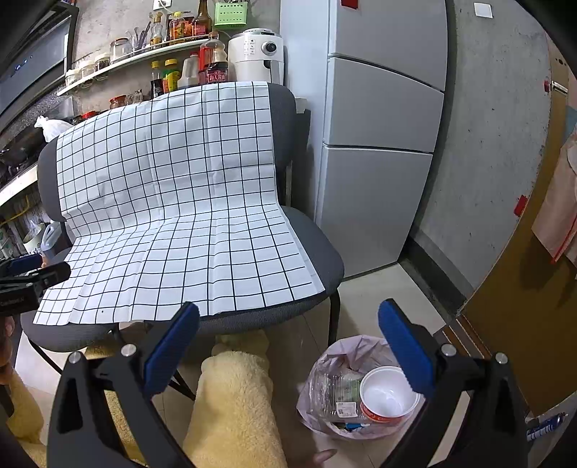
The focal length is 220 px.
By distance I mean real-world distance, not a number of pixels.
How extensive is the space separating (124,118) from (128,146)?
83mm

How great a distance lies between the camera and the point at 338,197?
68.9 centimetres

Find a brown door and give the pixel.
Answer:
[523, 324]

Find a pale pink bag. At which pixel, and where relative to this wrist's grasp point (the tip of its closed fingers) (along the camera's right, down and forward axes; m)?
[335, 364], offset (0.116, 0.260, 0.344)

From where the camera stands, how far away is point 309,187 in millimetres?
746

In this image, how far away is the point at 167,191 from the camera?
537mm

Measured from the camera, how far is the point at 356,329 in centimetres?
79.9

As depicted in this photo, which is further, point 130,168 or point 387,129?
point 387,129

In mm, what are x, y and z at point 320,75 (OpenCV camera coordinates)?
(95, -477, 498)

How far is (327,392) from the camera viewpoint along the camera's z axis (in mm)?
394

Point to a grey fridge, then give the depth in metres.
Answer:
(379, 144), 0.611 metres

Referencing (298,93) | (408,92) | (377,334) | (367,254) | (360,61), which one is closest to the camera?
(360,61)

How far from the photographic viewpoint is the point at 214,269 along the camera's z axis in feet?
1.308

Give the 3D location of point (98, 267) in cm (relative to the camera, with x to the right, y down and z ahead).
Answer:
(-45.4, 6.0, 38.7)

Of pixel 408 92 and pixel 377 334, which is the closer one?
pixel 408 92

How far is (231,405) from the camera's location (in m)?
0.275

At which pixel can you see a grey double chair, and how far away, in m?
(321, 266), 0.407 m

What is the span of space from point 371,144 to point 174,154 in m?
0.571

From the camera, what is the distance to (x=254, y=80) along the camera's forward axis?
646 millimetres

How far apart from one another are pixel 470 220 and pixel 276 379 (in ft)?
3.129

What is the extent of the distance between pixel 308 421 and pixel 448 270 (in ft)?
2.839
